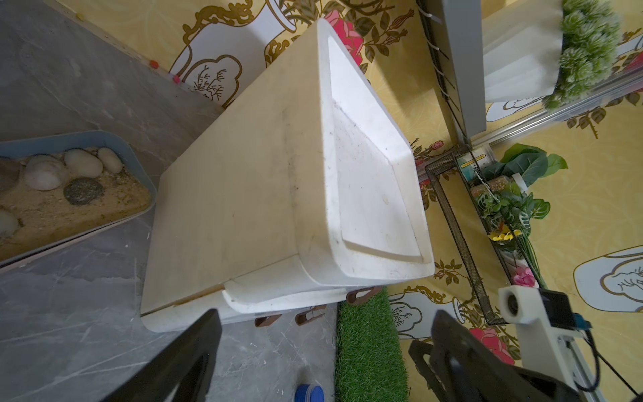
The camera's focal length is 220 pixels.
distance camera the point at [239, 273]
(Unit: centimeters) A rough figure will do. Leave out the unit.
16
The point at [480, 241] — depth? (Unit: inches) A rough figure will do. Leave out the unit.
27
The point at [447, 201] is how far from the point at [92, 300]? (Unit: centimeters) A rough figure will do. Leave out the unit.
84
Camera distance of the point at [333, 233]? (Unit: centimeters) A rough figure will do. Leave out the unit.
13
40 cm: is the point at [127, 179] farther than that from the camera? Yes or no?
no
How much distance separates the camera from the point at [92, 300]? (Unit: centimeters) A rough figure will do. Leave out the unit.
22
